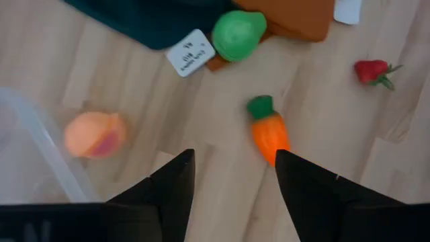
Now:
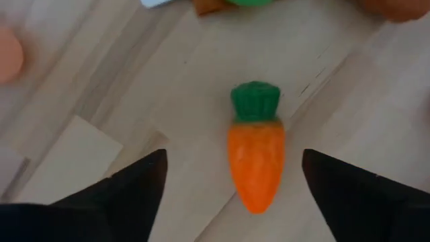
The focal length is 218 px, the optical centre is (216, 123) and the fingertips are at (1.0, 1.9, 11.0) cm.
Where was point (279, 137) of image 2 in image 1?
[280, 121]
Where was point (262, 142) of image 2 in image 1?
[272, 126]
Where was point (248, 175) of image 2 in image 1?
[272, 147]
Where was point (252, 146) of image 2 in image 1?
[268, 130]
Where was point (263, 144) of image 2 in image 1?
[273, 127]
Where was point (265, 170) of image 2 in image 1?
[280, 141]
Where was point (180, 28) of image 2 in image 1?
[204, 82]
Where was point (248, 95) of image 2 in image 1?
[257, 105]
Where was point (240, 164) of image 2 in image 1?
[265, 142]
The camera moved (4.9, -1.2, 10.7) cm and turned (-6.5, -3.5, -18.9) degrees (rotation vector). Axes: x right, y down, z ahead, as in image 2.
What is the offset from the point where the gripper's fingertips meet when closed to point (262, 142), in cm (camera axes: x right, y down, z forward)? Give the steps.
Same point in image 1: (272, 126)
Lens distortion: small
With the camera's turn undone = (272, 126) rotated by (6.5, 3.5, 18.9) degrees = (286, 122)
Shift in x = 286 - 262 = 24 px
Pixels from centre = 286 - 216 = 70 px
Depth = (focal length * move right - pixels from centre * move ahead) / shift = (218 * 4.9 - 70 * 10.7) / 24 = (1068.2 - 749) / 24 = 319.2 / 24 = 13.3 cm
Right of the camera = (x - centre x) * depth / focal length = (262 - 216) * 13.3 / 218 = 2.8 cm
Down from the camera = (y - centre y) * depth / focal length = (142 - 123) * 13.3 / 218 = 1.2 cm
From the fingertips = (right, down, depth) - fingertips = (2.8, 1.2, 13.3) - (1.0, 1.9, 11.0) = (1.8, -0.7, 2.3) cm
Between the fingers? no
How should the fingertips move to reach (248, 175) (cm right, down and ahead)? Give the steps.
Same point in image 1: (272, 147)
Lens distortion: small
With the camera's turn undone = (272, 147) rotated by (6.5, 3.5, 18.9) degrees = (279, 142)
Shift in y = 142 - 175 = -33 px
Pixels from centre = 142 - 123 = 19 px
Depth = (focal length * move down - pixels from centre * move ahead) / shift = (218 * (-1.2) - 19 * 10.7) / (-33) = (-261.6 - 203.3) / (-33) = -464.9 / (-33) = 14.1 cm
Right of the camera = (x - centre x) * depth / focal length = (248 - 216) * 14.1 / 218 = 2.1 cm
Down from the camera = (y - centre y) * depth / focal length = (175 - 123) * 14.1 / 218 = 3.4 cm
From the fingertips = (right, down, depth) - fingertips = (2.1, 3.4, 14.1) - (1.0, 1.9, 11.0) = (1.1, 1.5, 3.1) cm
Between the fingers? no
